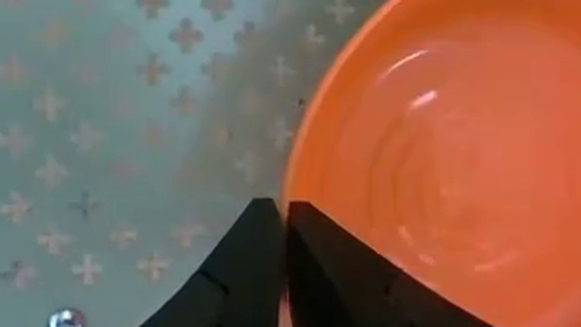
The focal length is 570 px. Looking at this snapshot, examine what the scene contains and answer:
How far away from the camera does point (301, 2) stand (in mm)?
140

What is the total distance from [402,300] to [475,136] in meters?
0.079

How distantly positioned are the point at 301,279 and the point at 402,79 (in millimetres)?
63

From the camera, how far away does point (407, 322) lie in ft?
0.210

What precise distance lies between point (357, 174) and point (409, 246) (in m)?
0.022

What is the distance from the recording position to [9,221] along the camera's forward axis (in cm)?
12.5

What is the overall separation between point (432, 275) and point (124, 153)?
3.15 inches

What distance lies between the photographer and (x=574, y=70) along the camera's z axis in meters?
0.135

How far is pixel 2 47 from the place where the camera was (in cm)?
11.9

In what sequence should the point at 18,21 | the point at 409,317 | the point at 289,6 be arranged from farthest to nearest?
the point at 289,6
the point at 18,21
the point at 409,317

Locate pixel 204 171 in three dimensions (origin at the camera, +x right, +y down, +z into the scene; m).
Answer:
(-0.022, 0.002, 0.138)

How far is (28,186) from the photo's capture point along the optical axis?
0.410 ft

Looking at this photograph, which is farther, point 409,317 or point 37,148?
point 37,148

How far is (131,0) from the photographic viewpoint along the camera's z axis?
12.6 cm

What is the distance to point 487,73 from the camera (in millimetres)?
135

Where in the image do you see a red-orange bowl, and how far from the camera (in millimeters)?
[522,140], 140 millimeters

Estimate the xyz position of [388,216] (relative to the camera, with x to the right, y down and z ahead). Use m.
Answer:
(0.023, 0.012, 0.139)

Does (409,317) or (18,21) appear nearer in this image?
(409,317)
